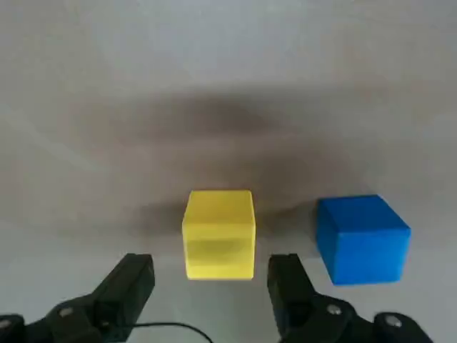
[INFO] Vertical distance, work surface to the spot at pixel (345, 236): 4.8cm
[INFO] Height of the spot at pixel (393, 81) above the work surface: 0.0cm
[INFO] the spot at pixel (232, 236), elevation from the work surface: 4.9cm
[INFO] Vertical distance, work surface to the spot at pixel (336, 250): 4.7cm
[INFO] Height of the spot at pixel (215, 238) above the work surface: 4.9cm
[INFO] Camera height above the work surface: 19.9cm
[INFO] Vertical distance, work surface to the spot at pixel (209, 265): 4.9cm
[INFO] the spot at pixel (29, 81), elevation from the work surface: 0.0cm
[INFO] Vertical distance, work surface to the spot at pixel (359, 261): 5.0cm
